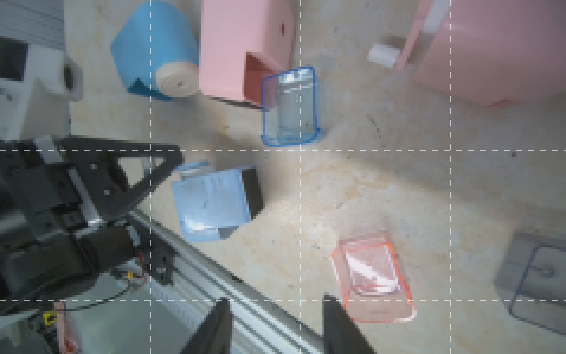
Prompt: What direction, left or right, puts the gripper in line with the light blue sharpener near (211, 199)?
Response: Left.

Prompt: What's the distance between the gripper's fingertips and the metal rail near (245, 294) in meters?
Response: 0.20 meters.

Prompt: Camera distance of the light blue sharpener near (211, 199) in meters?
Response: 0.19 meters.

